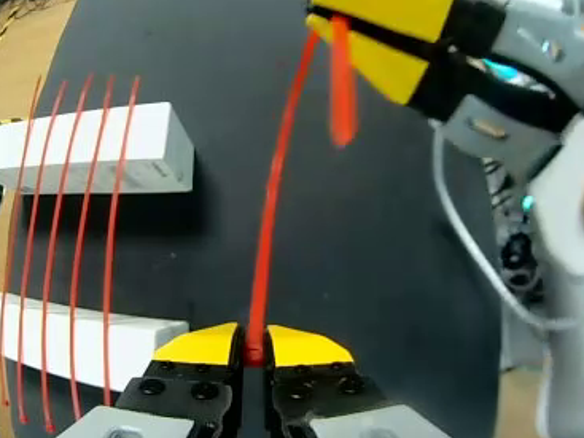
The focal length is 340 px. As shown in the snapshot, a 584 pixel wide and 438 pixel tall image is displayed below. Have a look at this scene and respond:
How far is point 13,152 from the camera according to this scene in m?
0.287

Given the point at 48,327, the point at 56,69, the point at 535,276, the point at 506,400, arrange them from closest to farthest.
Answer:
the point at 48,327, the point at 56,69, the point at 535,276, the point at 506,400

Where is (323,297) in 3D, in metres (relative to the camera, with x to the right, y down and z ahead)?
(0.037, 0.089, 0.378)

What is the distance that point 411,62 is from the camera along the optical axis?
110 millimetres

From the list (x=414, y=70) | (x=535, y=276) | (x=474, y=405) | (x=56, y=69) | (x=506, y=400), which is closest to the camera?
(x=414, y=70)

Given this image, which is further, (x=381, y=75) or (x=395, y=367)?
(x=395, y=367)

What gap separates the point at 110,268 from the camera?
0.868ft

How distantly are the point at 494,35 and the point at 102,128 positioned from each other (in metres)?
0.335

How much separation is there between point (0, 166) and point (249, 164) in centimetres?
31.3

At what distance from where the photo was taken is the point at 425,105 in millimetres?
124

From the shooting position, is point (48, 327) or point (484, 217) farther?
point (484, 217)

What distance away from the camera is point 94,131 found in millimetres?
296

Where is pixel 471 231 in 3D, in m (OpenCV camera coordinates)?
(0.236, 0.022, 0.399)

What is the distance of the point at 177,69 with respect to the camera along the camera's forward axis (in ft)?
1.439

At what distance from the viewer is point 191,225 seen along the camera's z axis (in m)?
0.390

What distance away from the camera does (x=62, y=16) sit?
143.2cm

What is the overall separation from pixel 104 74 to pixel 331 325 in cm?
49.0

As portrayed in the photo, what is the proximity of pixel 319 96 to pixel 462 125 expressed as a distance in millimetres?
334

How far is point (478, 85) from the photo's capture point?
0.114 metres

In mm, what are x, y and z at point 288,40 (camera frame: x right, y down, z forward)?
(0, -265, 454)

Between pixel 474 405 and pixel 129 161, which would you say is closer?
pixel 129 161

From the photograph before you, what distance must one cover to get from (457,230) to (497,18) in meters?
0.349

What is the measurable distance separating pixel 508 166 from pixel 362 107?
321 mm
